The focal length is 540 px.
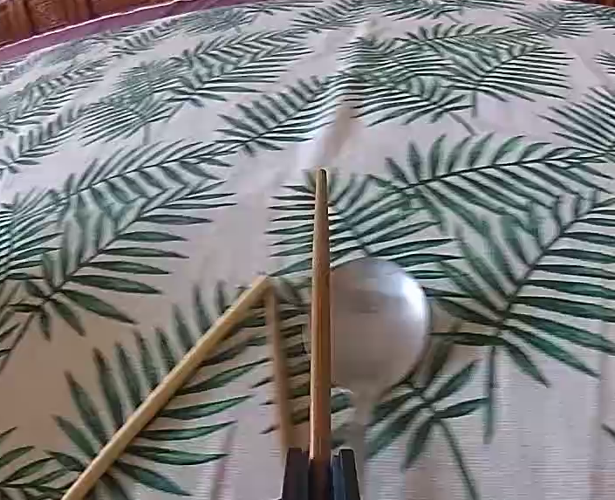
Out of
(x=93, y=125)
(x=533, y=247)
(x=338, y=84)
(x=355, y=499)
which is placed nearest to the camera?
(x=355, y=499)

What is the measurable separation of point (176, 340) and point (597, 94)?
0.302 meters

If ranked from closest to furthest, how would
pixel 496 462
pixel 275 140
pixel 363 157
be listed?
pixel 496 462 → pixel 363 157 → pixel 275 140

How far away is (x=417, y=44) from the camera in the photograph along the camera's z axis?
0.401m

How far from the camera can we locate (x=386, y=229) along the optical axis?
235mm

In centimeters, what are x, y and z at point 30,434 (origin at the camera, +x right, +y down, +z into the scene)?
(-10.9, 6.8, 18.0)

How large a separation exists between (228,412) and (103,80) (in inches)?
15.52

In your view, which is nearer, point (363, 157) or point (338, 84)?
point (363, 157)

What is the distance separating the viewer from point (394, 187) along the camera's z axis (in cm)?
25.7

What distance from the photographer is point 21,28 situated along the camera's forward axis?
1322 mm

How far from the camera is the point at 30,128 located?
1.357ft

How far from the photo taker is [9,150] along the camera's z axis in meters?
0.394

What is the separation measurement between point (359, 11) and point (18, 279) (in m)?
0.392

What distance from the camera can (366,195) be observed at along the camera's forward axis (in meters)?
0.255

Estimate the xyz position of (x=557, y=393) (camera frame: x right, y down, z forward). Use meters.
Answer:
(0.084, 0.045, 0.161)

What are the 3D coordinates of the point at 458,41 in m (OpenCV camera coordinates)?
(0.118, -0.171, 0.399)

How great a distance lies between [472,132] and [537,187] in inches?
2.36

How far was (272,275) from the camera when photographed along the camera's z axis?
0.224 m

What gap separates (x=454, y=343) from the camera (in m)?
0.183

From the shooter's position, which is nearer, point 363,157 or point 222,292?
point 222,292

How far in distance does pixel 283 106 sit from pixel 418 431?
24.3 centimetres

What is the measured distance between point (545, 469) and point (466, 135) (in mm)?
194

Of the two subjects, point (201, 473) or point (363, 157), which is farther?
point (363, 157)
